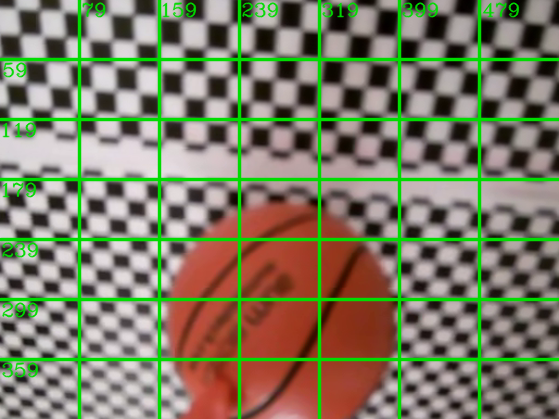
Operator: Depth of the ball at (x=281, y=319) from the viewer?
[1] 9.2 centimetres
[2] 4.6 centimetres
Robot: [1]
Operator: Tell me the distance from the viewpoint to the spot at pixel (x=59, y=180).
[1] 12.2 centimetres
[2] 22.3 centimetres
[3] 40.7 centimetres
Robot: [1]
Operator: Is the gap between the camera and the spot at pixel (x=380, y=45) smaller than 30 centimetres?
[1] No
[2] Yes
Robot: [2]
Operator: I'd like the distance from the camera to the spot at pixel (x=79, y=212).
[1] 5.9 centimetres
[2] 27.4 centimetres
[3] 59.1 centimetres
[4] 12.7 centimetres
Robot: [4]
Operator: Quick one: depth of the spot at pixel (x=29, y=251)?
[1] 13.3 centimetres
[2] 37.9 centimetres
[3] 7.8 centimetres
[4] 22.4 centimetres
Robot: [1]
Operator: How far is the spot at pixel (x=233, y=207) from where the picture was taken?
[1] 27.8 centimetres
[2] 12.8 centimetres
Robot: [2]
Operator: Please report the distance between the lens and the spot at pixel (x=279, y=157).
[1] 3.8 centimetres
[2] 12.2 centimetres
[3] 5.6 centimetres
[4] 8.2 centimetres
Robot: [2]
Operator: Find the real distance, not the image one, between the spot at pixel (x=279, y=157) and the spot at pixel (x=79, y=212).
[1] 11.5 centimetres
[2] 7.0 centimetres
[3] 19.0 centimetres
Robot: [2]
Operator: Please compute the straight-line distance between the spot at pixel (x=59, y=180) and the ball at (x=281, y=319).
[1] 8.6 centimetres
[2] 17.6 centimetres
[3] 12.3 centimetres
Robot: [1]
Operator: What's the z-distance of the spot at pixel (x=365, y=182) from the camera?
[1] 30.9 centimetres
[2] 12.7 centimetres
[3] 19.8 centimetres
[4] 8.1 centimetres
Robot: [2]
